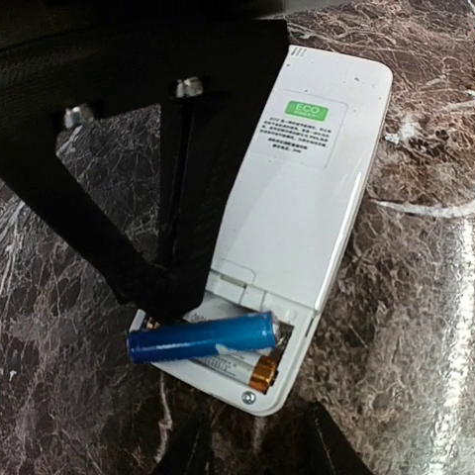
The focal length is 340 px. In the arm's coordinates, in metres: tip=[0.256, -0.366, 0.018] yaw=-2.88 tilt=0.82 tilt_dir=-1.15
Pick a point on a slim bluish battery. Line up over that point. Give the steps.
Slim bluish battery: pixel (251, 332)
Where the gripper would land: (259, 418)
Offset right in the picture ≈ 0.001 m
Offset up in the picture ≈ 0.026 m
Picture right, in the arm's axes = (cos(yaw), sin(yaw)) = (cos(-2.88), sin(-2.88)) = (-0.966, -0.259)
Picture up, in the arm's axes = (-sin(yaw), cos(yaw)) = (0.259, -0.966)
Move = offset right · picture right + offset up · picture up = 0.001 · (-0.966, -0.259) + 0.026 · (0.259, -0.966) = (0.006, -0.025) m
Goal = tip + move = (0.256, -0.366) + (0.006, -0.025) = (0.262, -0.391) m
Distance to move = √(0.006² + (-0.025)²) = 0.026 m
Lined up already (within 0.02 m)? 0.026 ≥ 0.02, so no
